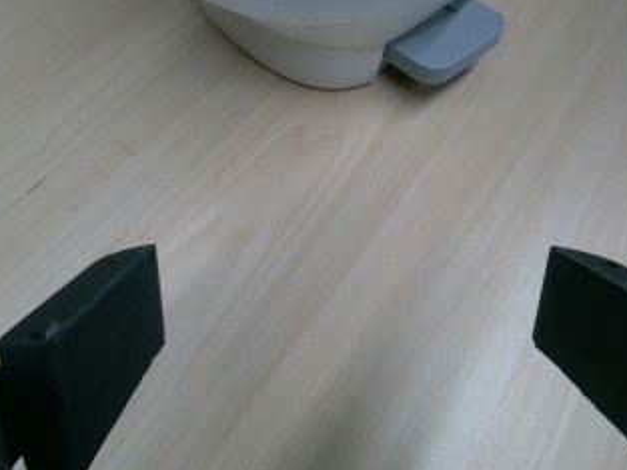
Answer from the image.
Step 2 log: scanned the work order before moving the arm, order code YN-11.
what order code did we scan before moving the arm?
YN-11
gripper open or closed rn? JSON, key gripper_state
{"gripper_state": "open"}
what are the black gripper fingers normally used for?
grasping and holding objects
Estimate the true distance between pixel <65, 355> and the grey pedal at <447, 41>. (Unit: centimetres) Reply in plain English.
Just about 24.0 centimeters.
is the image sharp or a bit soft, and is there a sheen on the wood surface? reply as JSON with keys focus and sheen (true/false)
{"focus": "a bit soft", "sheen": true}
